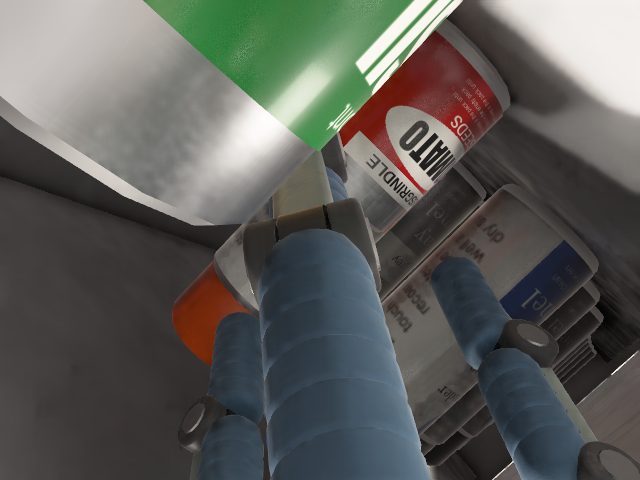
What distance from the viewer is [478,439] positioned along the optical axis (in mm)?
1248

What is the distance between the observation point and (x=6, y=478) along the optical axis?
0.382 meters

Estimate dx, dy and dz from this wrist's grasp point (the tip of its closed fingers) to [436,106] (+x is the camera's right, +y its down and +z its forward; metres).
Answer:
(0.029, -0.049, 0.003)

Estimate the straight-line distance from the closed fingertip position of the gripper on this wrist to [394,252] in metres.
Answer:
0.278

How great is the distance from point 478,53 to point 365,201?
2.12 inches

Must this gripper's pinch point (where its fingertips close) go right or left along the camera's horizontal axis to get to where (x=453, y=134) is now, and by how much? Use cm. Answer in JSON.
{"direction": "right", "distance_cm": 3.6}

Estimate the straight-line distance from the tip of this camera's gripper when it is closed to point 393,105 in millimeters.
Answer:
52

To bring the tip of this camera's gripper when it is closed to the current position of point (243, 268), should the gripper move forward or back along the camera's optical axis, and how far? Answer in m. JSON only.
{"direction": "forward", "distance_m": 0.175}

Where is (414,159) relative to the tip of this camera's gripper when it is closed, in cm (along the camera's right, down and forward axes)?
(2.4, -3.4, 0.8)

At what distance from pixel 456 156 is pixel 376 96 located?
3.4cm

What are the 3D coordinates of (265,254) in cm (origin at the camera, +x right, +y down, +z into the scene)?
(-0.8, 0.2, 8.5)

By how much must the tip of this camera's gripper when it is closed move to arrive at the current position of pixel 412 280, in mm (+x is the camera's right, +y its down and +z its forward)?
(45, 13, 155)

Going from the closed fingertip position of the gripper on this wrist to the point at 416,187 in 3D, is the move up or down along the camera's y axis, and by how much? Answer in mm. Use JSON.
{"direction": "up", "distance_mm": 26}

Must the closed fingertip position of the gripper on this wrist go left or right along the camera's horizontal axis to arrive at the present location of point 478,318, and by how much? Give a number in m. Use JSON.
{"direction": "right", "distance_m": 0.038}

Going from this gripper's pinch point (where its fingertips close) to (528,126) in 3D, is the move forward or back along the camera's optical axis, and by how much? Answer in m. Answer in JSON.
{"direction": "forward", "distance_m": 0.028}

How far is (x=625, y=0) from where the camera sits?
9.5 cm

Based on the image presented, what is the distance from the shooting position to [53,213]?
2.332ft

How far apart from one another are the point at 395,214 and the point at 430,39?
0.054 metres

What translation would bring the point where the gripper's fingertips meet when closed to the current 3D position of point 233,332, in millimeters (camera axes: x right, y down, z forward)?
(-31, 19, 9)

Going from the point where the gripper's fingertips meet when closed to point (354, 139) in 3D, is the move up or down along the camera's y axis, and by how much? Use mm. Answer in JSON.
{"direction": "up", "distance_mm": 39}
